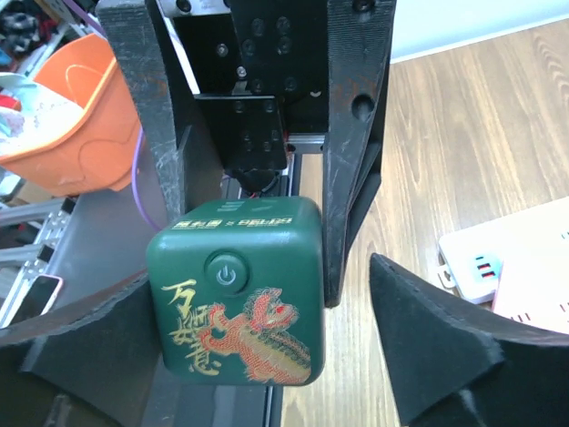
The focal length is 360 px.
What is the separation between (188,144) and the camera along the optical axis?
0.511 ft

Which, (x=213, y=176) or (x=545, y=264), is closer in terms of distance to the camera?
(x=213, y=176)

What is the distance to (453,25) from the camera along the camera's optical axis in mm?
639

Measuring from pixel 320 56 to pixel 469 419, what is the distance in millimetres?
134

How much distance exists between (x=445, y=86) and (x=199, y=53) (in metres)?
0.530

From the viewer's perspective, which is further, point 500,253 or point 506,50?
point 506,50

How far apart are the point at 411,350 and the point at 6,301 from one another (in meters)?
0.868

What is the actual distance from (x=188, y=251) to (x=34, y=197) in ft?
7.851

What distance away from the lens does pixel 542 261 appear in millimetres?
355

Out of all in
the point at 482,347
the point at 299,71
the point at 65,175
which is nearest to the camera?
the point at 482,347

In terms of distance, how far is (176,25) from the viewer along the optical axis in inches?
6.04

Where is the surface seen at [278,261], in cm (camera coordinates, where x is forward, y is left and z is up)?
(11.2, 0.2, -1.5)

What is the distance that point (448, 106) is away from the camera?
0.556 meters

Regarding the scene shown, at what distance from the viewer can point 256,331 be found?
119 millimetres

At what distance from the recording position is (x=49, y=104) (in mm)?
763

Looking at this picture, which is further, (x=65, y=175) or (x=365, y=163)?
(x=65, y=175)

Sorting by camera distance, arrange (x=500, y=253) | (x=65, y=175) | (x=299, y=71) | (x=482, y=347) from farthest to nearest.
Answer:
(x=65, y=175), (x=500, y=253), (x=299, y=71), (x=482, y=347)

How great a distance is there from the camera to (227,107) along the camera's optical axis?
172 millimetres

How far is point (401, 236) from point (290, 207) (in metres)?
0.371

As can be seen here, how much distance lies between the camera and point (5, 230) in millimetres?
864

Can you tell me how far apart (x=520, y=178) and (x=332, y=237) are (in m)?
0.421

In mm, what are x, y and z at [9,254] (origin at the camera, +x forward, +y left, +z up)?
(753, 582, -87)

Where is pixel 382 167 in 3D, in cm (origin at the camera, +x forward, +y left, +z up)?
(54.1, -14.7, 6.8)
